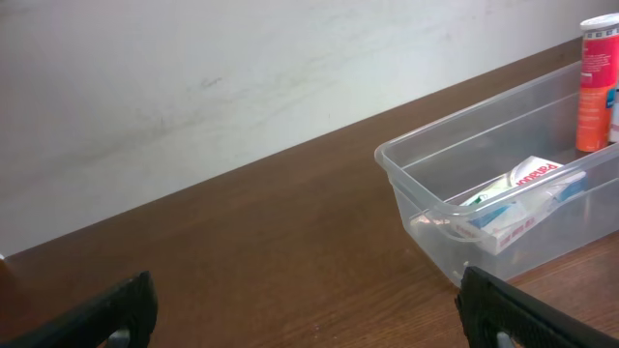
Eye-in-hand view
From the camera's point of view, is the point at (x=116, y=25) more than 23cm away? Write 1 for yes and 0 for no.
1
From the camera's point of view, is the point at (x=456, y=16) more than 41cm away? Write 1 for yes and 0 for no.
1
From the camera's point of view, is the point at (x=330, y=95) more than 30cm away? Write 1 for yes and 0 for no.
1
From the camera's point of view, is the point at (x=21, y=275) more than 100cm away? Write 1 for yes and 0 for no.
0
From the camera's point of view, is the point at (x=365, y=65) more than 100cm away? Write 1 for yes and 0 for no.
0
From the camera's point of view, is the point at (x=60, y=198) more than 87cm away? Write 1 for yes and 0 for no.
0
